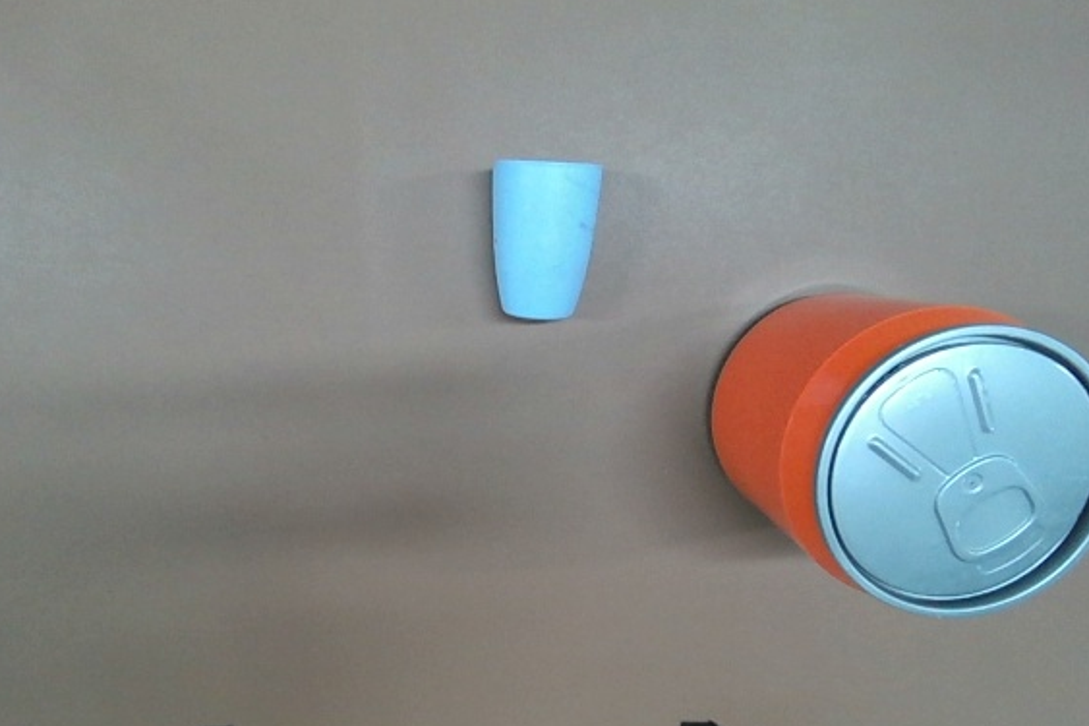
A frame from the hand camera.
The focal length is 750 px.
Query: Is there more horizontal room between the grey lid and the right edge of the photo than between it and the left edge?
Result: No.
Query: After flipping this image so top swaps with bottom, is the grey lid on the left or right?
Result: Right.
